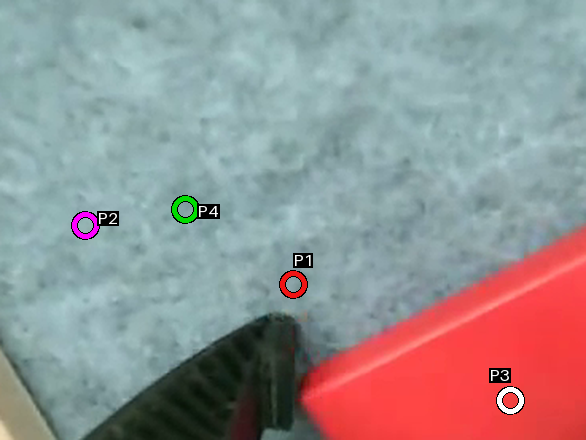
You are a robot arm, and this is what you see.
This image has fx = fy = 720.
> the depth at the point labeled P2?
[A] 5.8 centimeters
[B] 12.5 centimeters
B
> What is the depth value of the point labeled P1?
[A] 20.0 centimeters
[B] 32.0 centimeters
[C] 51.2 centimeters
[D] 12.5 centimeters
D
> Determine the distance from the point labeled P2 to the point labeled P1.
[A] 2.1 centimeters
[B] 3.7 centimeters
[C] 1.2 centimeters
B
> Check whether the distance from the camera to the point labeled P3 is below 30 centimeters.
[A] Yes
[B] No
A
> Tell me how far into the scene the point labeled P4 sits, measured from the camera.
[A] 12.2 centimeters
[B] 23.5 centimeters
A
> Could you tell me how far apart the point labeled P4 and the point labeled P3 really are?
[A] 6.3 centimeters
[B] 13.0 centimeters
A
